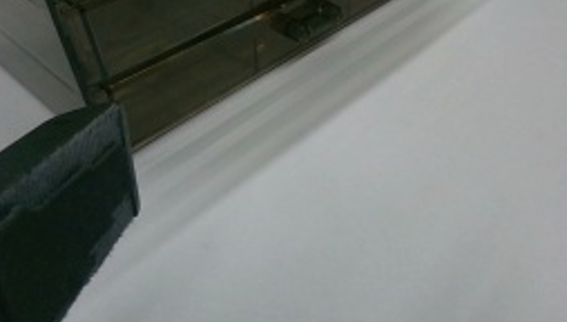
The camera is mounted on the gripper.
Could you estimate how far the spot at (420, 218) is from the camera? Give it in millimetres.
176 millimetres.
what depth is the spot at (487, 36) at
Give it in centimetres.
26.7 centimetres.
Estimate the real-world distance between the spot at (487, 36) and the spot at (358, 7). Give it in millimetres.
78 millimetres.
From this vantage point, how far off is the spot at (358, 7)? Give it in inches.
10.8 inches.
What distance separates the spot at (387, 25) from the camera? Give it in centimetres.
27.9 centimetres.
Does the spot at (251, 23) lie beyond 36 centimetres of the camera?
Nope.
